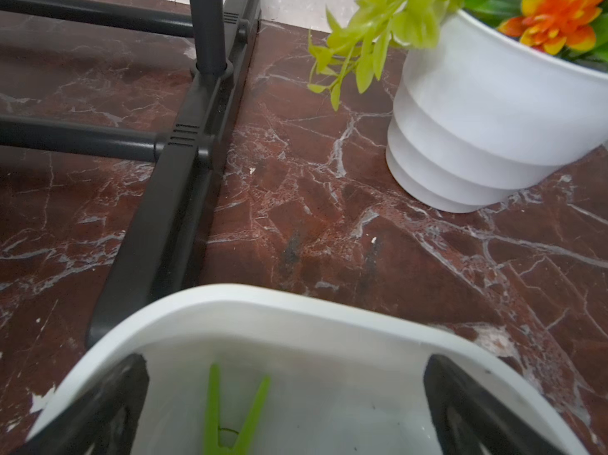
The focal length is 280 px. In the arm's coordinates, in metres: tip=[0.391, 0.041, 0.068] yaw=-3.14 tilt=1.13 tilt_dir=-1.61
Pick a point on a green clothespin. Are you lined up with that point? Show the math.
Green clothespin: pixel (210, 422)
Going straight down, the gripper lands at: (274, 389)
Offset right in the image ≈ -0.028 m
Offset up in the image ≈ -0.013 m
Image right, in the arm's axes = (cos(yaw), sin(yaw)) = (cos(-3.14), sin(-3.14)) = (-1.000, -0.002)
Image up, in the arm's axes = (-sin(yaw), cos(yaw)) = (0.002, -1.000)
Move = offset right · image right + offset up · image up = -0.028 · (-1.000, -0.002) + (-0.013) · (0.002, -1.000) = (0.028, 0.013) m
Target = tip + move = (0.391, 0.041) + (0.028, 0.013) = (0.419, 0.054) m
Length of the move = √(0.028² + 0.013²) = 0.031 m
Lined up (within 0.02 m)? 0.031 ≥ 0.02, so no
